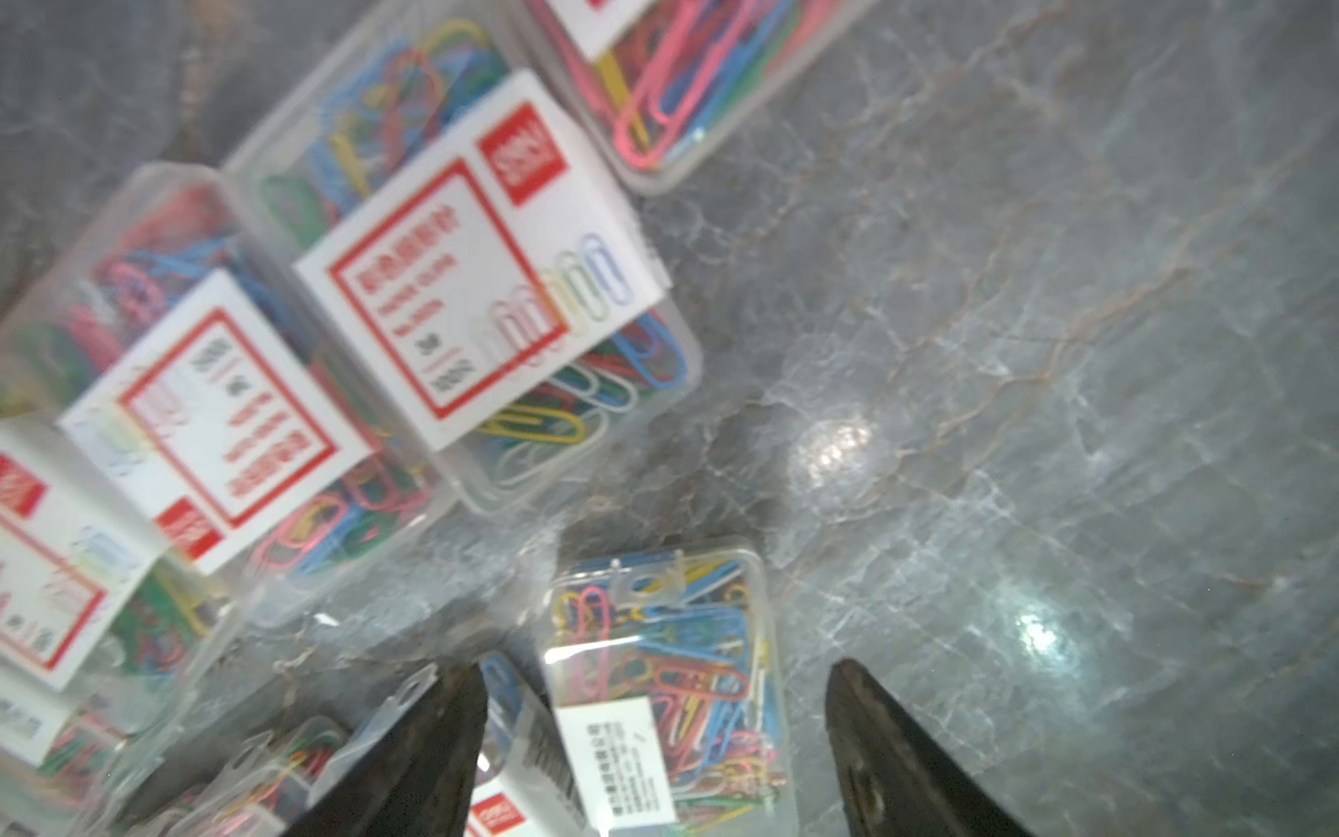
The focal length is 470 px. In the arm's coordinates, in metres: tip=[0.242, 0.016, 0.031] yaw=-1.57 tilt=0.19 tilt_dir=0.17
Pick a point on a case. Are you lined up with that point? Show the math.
Case: at (662, 637)
Where the gripper would land: (659, 662)
Gap right in the picture ≈ 0.001 m
Gap up in the picture ≈ 0.004 m
Picture right, in the arm's axes = (cos(yaw), sin(yaw)) = (cos(-1.57), sin(-1.57)) = (0.001, -1.000)
Picture up, in the arm's axes = (-sin(yaw), cos(yaw)) = (1.000, 0.001)
Move = gap right × picture right + gap up × picture up = 0.001 × (0.001, -1.000) + 0.004 × (1.000, 0.001) = (0.004, -0.001) m
Goal = tip + move = (0.242, 0.016) + (0.004, -0.001) = (0.246, 0.015) m
Distance to move = √(0.004² + (-0.001)²) = 0.004 m
Lined up (within 0.02 m)? 0.004 < 0.02, so yes
